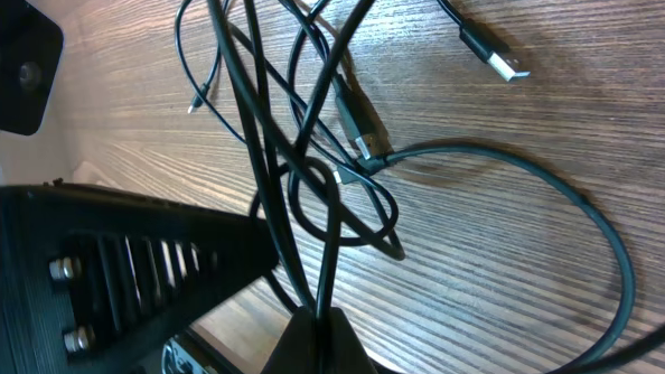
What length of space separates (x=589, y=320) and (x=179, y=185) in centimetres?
35.5

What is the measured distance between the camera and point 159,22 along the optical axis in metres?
0.325

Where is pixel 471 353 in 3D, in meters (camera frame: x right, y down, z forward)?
(0.074, 0.088, 0.193)

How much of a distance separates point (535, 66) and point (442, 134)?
0.047m

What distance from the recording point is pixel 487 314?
18.2cm

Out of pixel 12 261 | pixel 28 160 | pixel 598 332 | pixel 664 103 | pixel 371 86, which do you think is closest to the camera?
pixel 12 261

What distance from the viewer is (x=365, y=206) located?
0.217 m

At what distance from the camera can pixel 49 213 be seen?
0.316 ft

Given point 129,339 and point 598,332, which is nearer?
point 129,339

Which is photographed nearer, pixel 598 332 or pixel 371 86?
pixel 598 332

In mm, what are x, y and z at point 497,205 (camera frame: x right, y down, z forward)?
(74, 8, 166)

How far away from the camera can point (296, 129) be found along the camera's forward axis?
24.1 centimetres

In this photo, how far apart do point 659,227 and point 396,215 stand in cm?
10.7

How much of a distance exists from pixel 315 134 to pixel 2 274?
0.167m

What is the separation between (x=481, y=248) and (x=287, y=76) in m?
0.154

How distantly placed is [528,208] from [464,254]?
0.040m

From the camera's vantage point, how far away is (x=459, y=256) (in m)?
0.185

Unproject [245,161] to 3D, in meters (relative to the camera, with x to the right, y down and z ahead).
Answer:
(-0.069, -0.020, 0.287)

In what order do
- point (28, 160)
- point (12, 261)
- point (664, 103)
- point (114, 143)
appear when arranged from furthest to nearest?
point (28, 160)
point (114, 143)
point (664, 103)
point (12, 261)

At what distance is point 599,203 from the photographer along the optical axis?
0.460ft

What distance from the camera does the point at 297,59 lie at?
224mm

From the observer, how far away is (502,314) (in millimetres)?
177

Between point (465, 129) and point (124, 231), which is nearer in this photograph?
point (124, 231)
